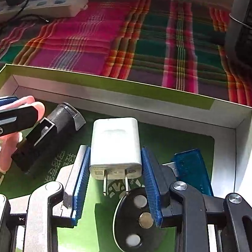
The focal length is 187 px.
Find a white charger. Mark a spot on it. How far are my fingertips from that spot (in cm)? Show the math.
Where the fingertips would meet: at (115, 155), depth ≈ 12.9 cm
White charger: at (115, 143), depth ≈ 11.7 cm
Forward = object depth - fingertip depth = 11.7 - 12.9 = -1.2 cm
Right of the fingertips ≈ 0.0 cm
Down from the fingertips ≈ -1.2 cm
Straight-line distance = √(forward² + right² + down²) = √((-1.2)² + 0.0² + (-1.2)²) = 1.7 cm
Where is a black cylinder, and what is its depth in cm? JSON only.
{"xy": [61, 124], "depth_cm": 13.8}
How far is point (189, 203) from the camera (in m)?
0.066
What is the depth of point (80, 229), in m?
0.111
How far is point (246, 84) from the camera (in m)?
0.178
